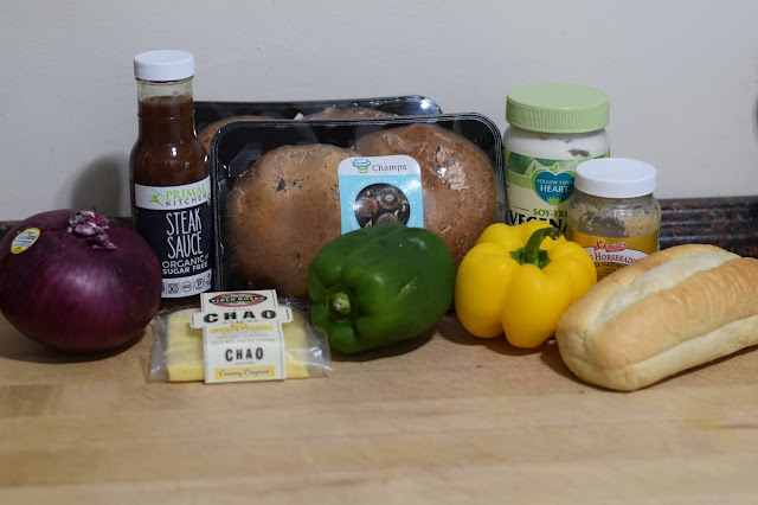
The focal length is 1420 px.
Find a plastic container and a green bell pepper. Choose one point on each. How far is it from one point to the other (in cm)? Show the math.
Plastic container: pixel (300, 221), depth ≈ 101.5 cm
Green bell pepper: pixel (380, 286), depth ≈ 93.9 cm
Difference across the image ≈ 7.3 cm
Depth difference = 101.5 − 93.9 = 7.6 cm
Total distance = √(difference across the image² + depth difference²) = √(7.3² + 7.6²) = 10.5 cm
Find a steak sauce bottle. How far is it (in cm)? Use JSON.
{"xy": [172, 177], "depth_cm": 98.5}
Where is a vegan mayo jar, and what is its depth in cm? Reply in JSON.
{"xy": [550, 147], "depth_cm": 101.6}
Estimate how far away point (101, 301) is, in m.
0.93
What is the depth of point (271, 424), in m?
0.89
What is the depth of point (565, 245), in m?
0.98
